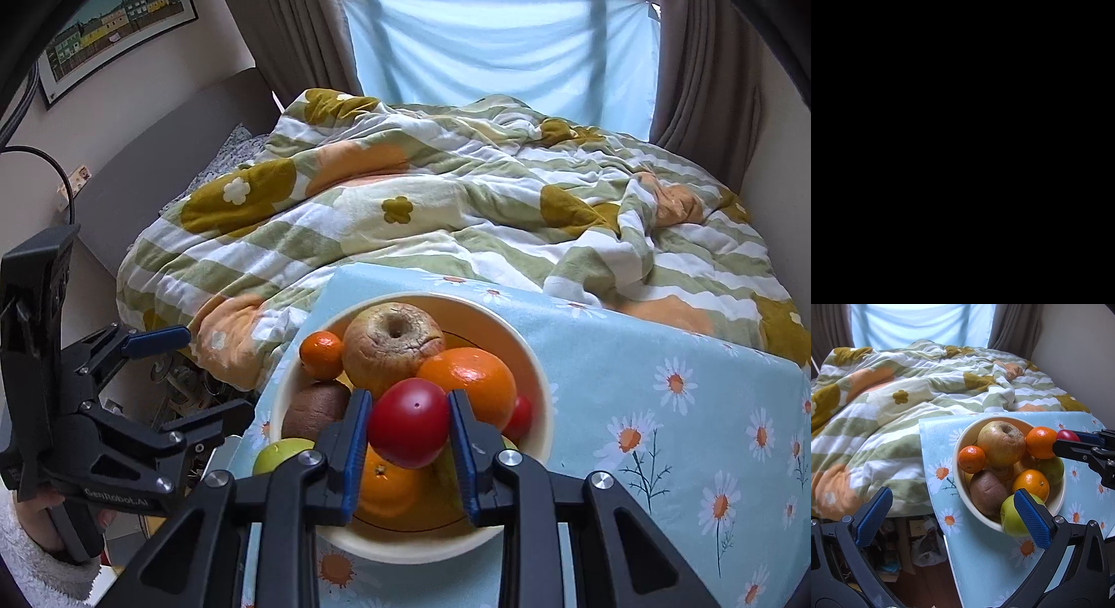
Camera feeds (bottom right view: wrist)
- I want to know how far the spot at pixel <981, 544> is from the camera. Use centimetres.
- 17.4 cm from the camera.
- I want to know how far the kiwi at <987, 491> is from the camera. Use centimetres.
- 16.9 cm from the camera.
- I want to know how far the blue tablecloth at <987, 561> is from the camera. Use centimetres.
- 16.1 cm from the camera.
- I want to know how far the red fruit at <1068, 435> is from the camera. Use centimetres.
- 13.1 cm from the camera.
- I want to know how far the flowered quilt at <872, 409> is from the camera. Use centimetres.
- 44.6 cm from the camera.
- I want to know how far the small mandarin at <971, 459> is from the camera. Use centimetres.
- 18.2 cm from the camera.
